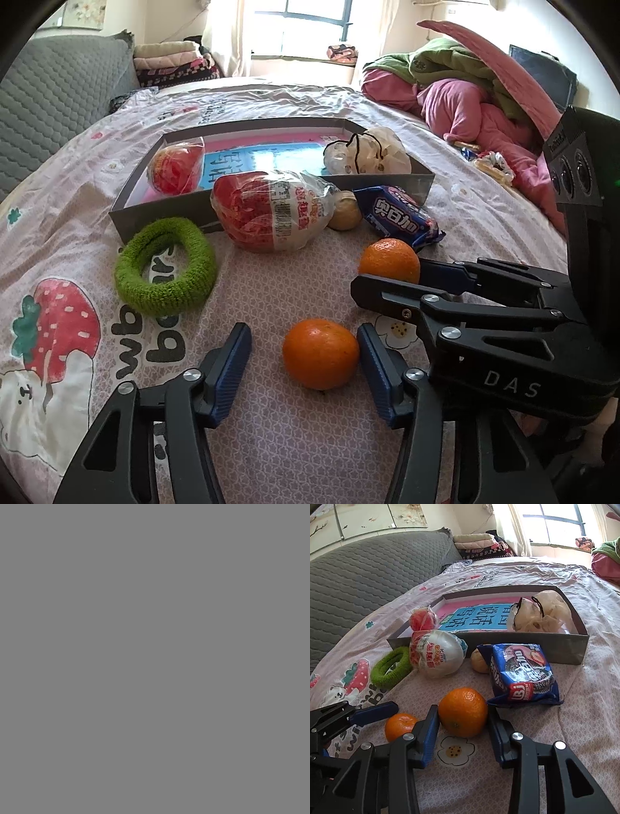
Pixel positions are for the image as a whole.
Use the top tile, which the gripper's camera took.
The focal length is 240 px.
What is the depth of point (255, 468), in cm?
7.5
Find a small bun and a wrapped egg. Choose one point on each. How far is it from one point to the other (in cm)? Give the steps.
Small bun: pixel (345, 212), depth ≈ 17.1 cm
Wrapped egg: pixel (268, 211), depth ≈ 13.1 cm
Difference in the image plane ≈ 5.1 cm
Depth difference = 17.1 - 13.1 = 4.0 cm
Distance = sqrt(difference in the image plane^2 + depth difference^2) = sqrt(5.1^2 + 4.0^2) = 6.5 cm
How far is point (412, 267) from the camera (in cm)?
13.1
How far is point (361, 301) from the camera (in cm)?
12.8
